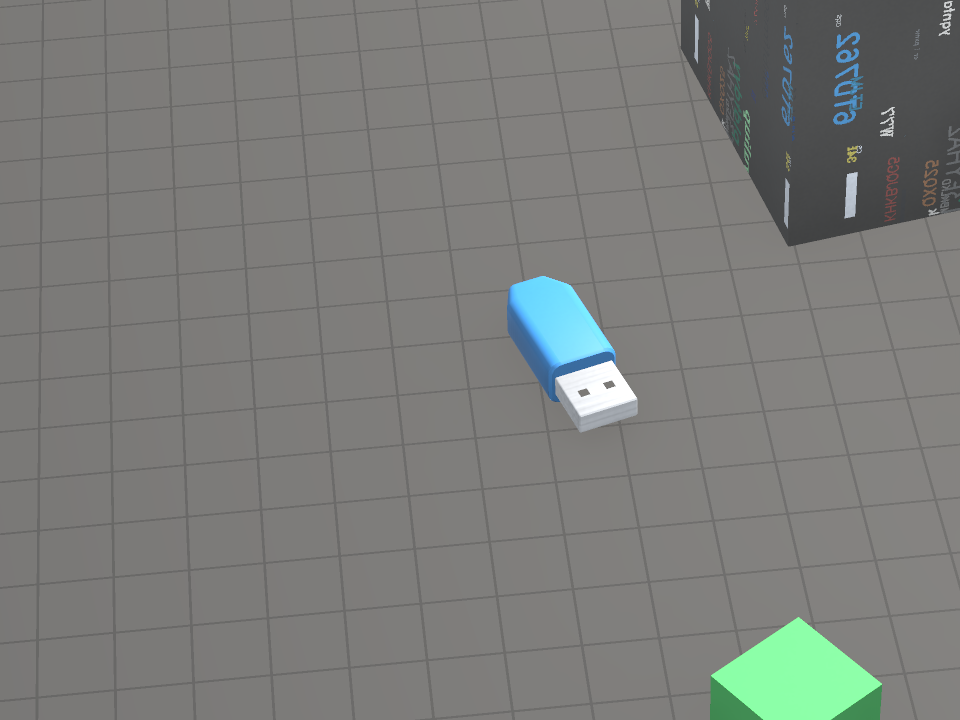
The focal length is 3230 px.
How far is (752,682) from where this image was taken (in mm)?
541

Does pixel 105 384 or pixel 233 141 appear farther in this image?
pixel 233 141

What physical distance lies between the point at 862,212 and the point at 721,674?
0.465 ft

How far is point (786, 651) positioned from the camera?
1.790ft

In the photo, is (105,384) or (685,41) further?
(685,41)

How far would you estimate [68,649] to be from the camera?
580mm

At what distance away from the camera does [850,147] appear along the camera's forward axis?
639mm

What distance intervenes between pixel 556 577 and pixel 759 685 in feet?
0.197

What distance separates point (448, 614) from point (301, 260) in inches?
4.08

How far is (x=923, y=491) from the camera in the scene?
1.971ft

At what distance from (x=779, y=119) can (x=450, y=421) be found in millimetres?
90

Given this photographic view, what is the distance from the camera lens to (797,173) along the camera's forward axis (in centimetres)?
64.0

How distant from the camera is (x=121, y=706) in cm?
56.9

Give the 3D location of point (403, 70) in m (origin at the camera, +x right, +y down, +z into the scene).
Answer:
(-0.017, -0.063, 0.701)

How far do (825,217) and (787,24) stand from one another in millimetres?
48

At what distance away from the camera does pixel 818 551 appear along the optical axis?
23.25 inches

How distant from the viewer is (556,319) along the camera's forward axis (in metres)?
0.624

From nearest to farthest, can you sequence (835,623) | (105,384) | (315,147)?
(835,623), (105,384), (315,147)

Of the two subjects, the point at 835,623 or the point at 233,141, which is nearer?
the point at 835,623

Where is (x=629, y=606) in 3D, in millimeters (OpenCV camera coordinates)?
(27, 44, 582)

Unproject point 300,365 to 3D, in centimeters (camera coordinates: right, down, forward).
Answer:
(-3.5, 0.1, 63.3)

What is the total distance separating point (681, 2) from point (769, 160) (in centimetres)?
5.7

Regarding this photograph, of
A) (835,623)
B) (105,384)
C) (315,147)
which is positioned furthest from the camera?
(315,147)
